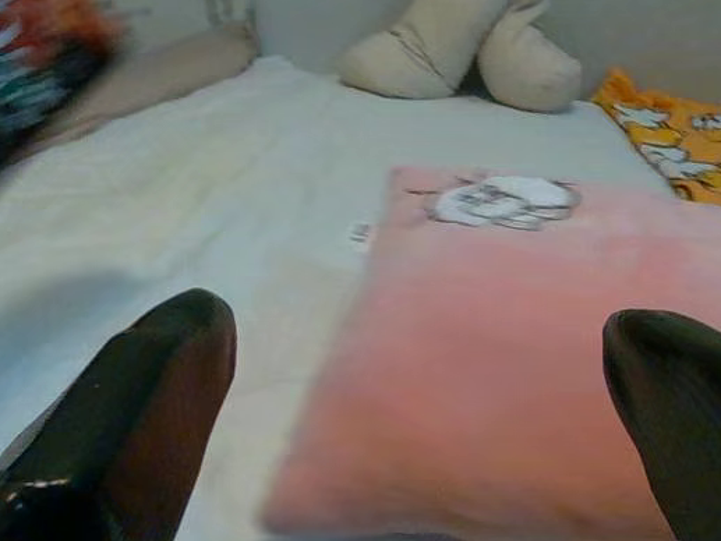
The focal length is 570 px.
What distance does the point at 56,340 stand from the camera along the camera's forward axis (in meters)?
0.390

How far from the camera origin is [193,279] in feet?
1.592

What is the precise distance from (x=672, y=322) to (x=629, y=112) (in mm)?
1241

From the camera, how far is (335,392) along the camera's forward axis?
0.867 ft

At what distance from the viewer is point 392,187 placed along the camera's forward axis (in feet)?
1.377

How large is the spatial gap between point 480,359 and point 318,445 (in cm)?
8.2

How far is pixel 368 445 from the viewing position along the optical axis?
246 mm

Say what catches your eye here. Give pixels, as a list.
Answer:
- pink pillow (561, 361)

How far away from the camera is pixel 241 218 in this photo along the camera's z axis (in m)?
0.608

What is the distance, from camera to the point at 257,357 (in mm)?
400

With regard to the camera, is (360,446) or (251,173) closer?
(360,446)

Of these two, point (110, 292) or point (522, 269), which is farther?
point (110, 292)

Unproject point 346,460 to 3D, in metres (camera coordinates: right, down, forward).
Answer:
(-0.006, 0.083, 0.247)

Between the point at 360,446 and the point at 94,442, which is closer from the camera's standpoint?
the point at 94,442

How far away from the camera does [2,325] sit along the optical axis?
400 millimetres

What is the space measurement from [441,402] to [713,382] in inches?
7.14

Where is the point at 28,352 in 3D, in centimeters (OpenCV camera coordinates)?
(-21.6, 5.3, 37.7)

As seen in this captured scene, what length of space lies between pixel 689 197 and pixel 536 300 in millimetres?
616
